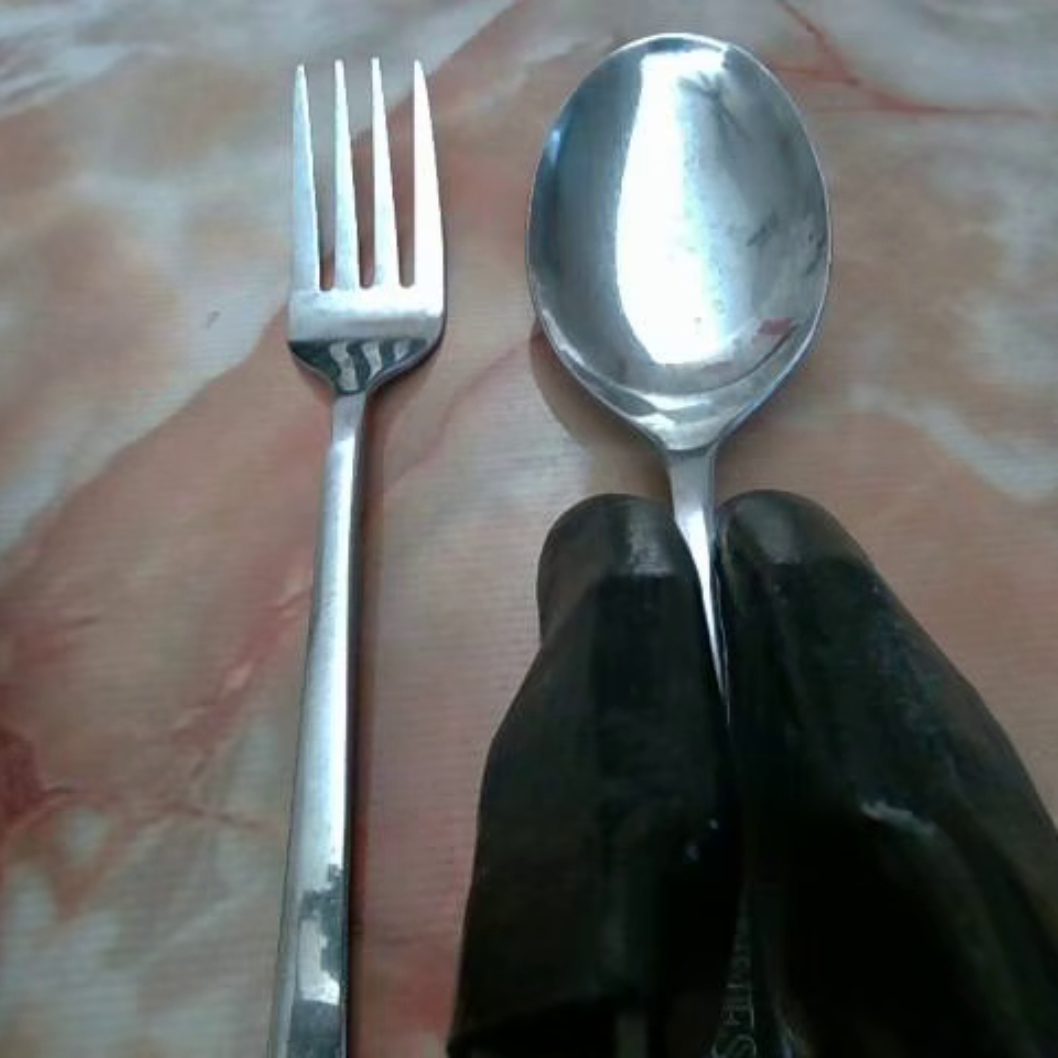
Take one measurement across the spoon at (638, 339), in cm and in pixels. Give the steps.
Physical size ≈ 3.7 cm
Opposite edges: (537, 311), (783, 379)
Size in the image = √((783 − 537)² + (379 − 311)²) = 255 px
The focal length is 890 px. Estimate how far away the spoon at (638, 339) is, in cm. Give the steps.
Depth = focal length × physical size ÷ size in the image = 890 × 3.7 ÷ 255 = 12.9 cm
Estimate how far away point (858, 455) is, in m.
0.122
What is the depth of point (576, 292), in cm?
13.0
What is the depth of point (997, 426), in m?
0.126
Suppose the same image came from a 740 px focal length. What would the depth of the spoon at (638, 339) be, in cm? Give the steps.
Depth = focal length × physical size ÷ size in the image = 740 × 3.7 ÷ 255 = 10.7 cm
